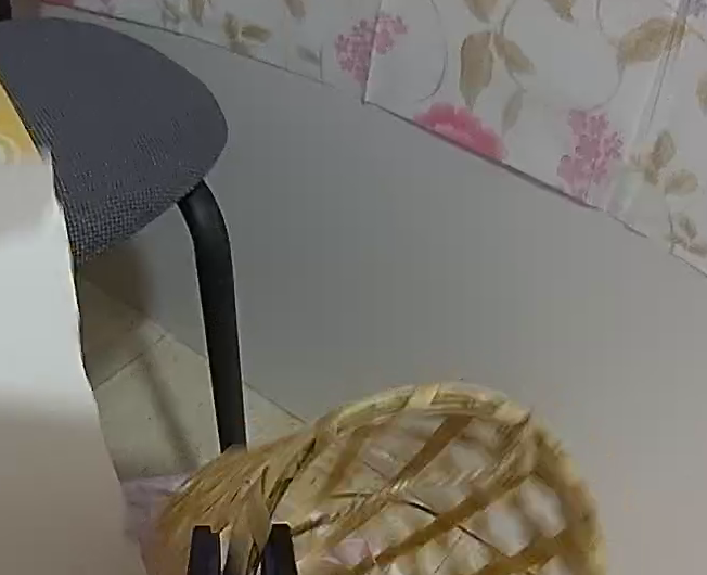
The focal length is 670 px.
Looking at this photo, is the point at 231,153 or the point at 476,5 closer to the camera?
the point at 476,5

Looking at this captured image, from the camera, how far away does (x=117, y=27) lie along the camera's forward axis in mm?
653

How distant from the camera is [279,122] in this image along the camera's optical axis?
0.605m

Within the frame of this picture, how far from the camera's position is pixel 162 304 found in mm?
842

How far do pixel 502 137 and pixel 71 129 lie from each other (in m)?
0.319

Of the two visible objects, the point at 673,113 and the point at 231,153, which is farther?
the point at 231,153

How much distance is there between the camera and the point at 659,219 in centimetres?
45.5

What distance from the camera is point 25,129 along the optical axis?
0.302 meters

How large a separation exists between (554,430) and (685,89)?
32.5 centimetres

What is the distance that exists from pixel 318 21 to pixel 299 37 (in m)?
0.025

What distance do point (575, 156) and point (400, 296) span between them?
0.223 meters

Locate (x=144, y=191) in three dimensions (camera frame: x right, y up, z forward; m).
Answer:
(-0.096, 0.047, 0.300)

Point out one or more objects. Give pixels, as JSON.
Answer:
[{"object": "woven straw basket", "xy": [399, 513]}]

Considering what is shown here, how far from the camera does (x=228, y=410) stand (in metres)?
0.425

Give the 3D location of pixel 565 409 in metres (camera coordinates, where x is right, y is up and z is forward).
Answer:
(0.193, -0.103, 0.573)

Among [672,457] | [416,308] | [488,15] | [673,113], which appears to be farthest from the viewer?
[416,308]

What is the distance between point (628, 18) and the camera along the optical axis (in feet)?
1.322

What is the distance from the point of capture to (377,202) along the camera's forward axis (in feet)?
1.933
